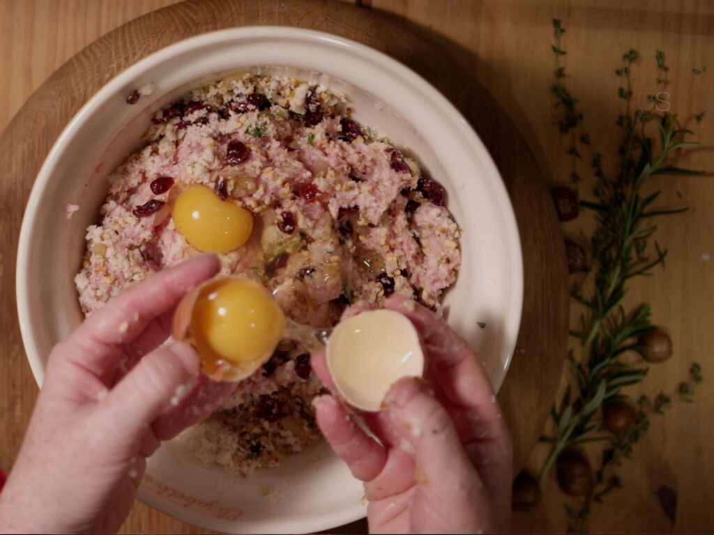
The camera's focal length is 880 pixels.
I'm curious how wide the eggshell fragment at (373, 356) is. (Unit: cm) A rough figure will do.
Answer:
4 cm
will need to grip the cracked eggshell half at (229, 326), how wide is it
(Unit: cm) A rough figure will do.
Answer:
4 cm
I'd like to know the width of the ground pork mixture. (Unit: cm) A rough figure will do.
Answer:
18 cm
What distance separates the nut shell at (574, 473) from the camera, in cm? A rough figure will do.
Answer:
49 cm
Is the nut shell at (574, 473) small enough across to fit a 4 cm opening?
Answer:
yes
